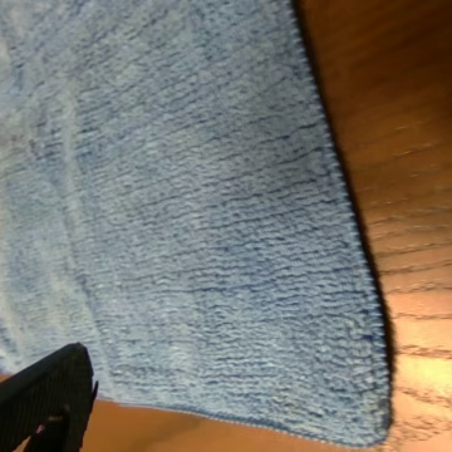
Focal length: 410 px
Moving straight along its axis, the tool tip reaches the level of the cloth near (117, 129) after 9.0 cm.
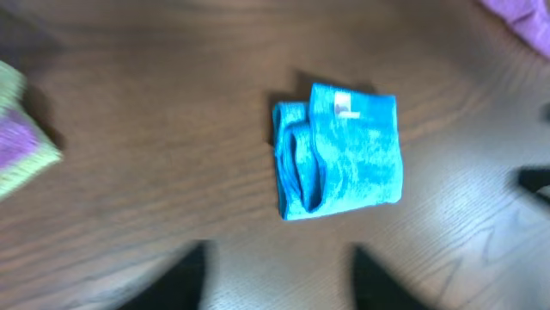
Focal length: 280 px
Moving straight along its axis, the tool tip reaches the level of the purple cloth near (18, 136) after 10.0 cm.
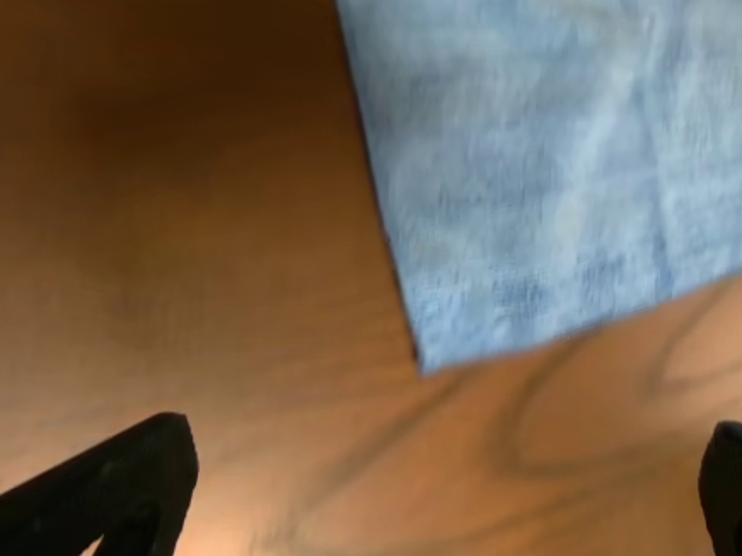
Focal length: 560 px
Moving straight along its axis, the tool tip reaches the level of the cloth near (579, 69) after 20.0 cm.
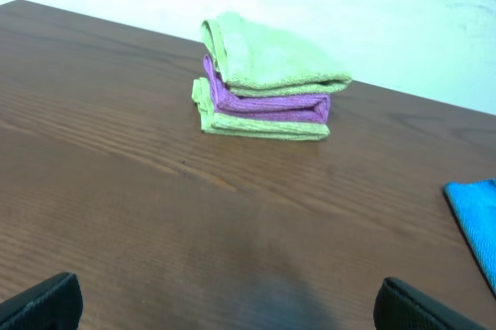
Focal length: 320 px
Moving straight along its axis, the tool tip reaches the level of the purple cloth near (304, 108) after 30.3 cm.
